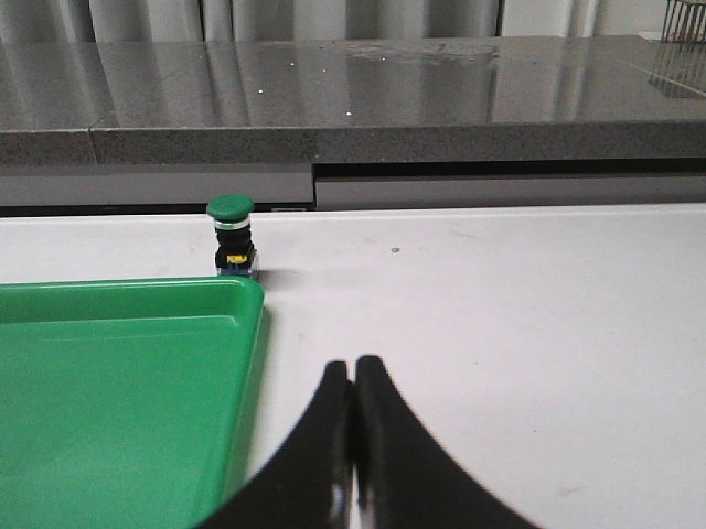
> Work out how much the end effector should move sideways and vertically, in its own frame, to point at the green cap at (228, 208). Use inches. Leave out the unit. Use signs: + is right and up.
(-4.0, -1.9)
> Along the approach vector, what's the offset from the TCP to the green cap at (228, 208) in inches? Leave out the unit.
12.5
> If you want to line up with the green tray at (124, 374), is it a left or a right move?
left
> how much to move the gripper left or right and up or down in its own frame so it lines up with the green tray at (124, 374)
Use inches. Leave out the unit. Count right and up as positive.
(-6.2, -5.4)
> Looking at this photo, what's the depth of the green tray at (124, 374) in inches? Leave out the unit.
14.6
